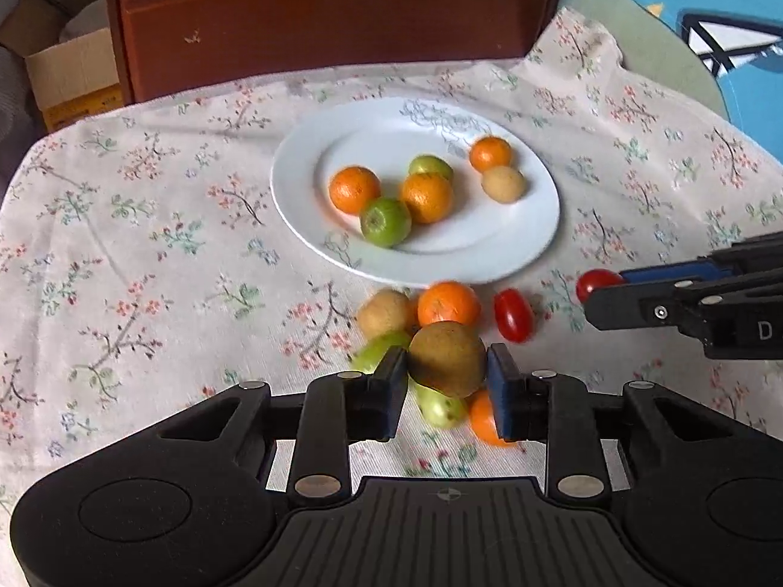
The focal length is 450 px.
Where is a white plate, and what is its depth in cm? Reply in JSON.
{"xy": [498, 246], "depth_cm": 28.3}
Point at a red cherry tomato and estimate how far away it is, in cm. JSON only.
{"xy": [594, 282], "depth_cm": 19.2}
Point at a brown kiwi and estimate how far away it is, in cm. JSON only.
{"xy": [446, 357], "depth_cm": 15.1}
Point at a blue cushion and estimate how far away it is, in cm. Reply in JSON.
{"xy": [720, 31], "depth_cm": 30.5}
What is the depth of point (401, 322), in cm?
22.1
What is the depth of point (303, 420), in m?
0.081
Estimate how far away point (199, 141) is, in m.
0.310
